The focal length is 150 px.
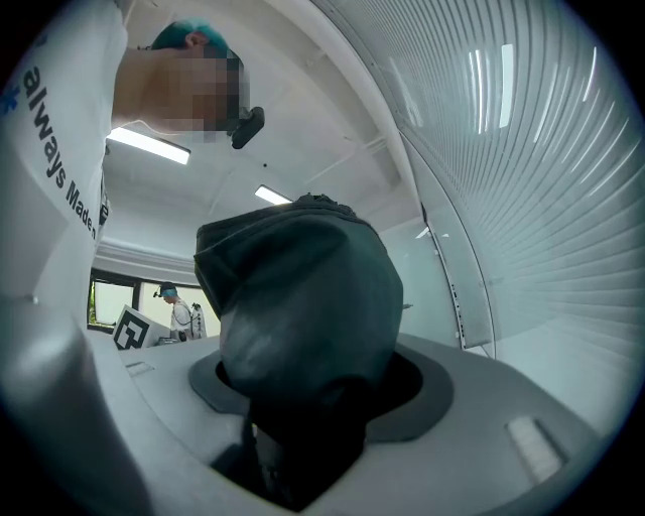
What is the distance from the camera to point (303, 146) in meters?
2.13

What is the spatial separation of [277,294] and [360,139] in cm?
281.5

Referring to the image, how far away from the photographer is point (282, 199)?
2.24 metres

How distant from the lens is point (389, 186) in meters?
2.96

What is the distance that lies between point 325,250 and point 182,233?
3.42 m

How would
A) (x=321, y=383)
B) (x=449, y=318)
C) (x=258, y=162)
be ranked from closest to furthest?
(x=321, y=383) < (x=449, y=318) < (x=258, y=162)

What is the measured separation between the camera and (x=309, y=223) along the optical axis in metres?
0.07

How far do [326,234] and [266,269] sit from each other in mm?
31

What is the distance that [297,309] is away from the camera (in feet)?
0.20

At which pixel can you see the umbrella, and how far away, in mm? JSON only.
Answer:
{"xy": [301, 323], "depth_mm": 58}

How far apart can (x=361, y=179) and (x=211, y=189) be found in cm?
293.6

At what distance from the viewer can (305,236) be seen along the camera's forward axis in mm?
68

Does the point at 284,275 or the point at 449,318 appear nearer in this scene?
the point at 284,275

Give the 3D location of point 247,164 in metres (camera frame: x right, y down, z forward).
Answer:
(-1.258, -1.522, 2.211)

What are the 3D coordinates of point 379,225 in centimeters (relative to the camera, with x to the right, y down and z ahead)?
(117.7, -60.5, 298.2)

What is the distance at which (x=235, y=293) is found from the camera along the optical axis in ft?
0.22

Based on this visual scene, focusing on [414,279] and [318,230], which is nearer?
[318,230]

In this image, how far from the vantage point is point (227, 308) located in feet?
0.22
